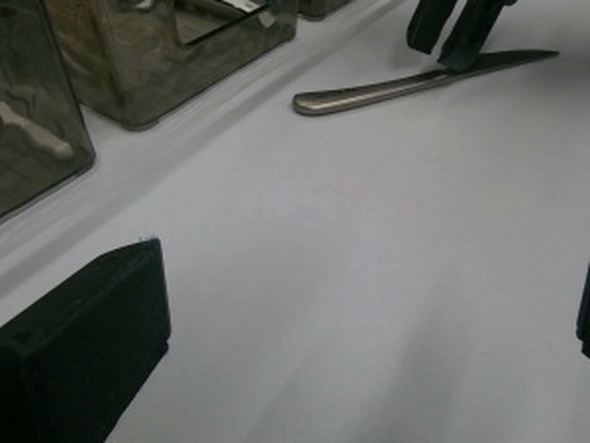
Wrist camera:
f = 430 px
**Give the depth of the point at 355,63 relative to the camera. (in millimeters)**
292 millimeters

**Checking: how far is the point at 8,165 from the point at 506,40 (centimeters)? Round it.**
35 centimeters

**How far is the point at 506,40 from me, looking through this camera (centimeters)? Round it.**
33 centimeters

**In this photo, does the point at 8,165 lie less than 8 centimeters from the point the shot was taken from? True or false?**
false

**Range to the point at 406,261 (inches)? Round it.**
7 inches

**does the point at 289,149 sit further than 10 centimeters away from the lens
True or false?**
true

